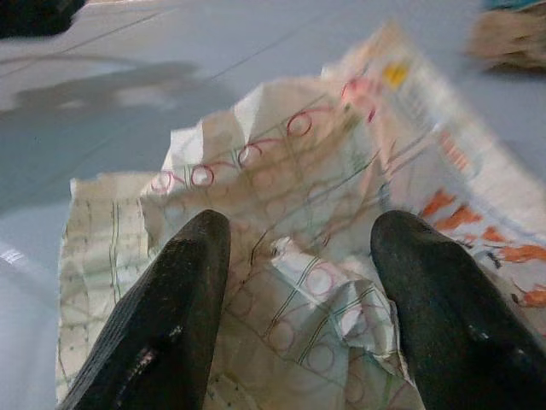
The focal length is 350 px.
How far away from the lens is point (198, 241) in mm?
75

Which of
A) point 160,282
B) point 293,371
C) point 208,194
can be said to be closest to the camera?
point 160,282

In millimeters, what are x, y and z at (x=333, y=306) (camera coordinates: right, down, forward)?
(18, 31, 101)

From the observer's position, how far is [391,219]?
0.297 feet

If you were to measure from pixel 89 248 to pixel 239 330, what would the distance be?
5.5 centimetres

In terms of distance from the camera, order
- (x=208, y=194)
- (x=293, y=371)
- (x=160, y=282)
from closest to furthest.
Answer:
(x=160, y=282) < (x=293, y=371) < (x=208, y=194)

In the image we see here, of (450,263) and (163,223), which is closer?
(450,263)

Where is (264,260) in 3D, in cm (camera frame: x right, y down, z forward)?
(-0.2, 1.8, 10.3)

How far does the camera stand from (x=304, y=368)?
87mm

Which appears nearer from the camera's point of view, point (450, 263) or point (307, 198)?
point (450, 263)

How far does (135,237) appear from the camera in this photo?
0.371ft

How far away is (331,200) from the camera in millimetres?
115

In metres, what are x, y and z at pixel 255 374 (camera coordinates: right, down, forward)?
(-0.004, 0.041, 0.082)

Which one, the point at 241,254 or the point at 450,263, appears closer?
the point at 450,263

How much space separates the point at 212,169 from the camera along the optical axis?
10.7 centimetres

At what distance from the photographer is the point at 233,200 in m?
0.11

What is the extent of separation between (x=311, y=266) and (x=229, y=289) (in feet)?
0.08

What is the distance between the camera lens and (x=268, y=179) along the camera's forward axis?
11.1 centimetres

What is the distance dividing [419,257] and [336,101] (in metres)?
0.07

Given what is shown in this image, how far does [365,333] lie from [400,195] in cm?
5.1

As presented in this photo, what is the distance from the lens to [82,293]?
0.331 ft

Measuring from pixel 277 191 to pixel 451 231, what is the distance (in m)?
0.06

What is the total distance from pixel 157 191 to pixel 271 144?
3.8 cm
